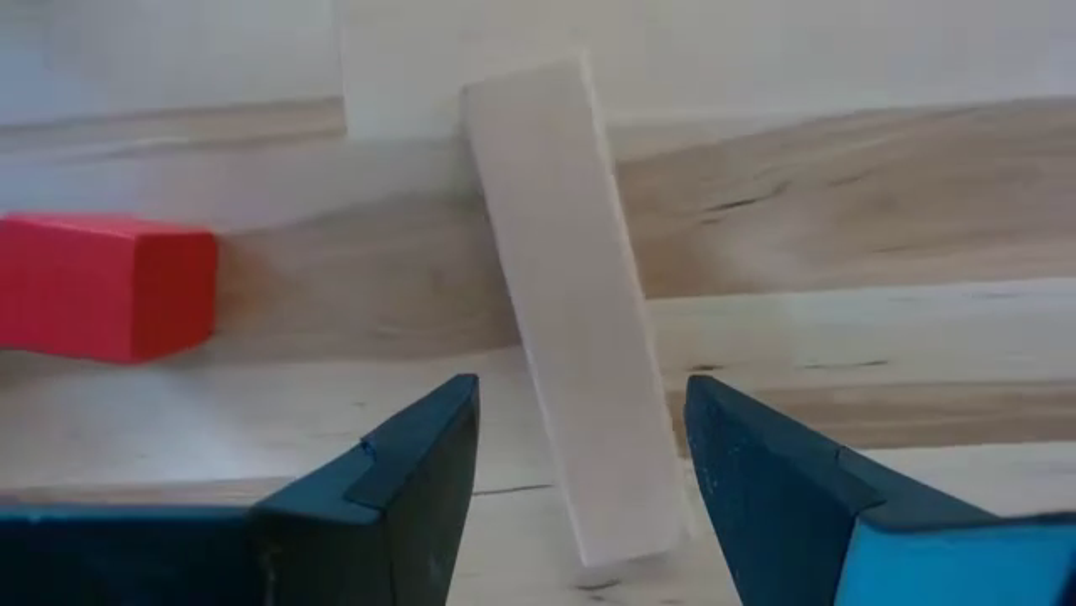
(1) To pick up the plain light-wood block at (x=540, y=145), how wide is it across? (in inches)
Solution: 1.2 in, roughly.
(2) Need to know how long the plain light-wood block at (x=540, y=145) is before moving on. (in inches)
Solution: About 5.1 in.
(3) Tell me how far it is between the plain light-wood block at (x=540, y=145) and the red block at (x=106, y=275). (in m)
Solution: The distance is about 0.101 m.
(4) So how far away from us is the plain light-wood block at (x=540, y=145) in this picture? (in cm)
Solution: Estimated at 13.3 cm.
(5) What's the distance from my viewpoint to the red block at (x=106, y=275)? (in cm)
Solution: 11.7 cm or so.
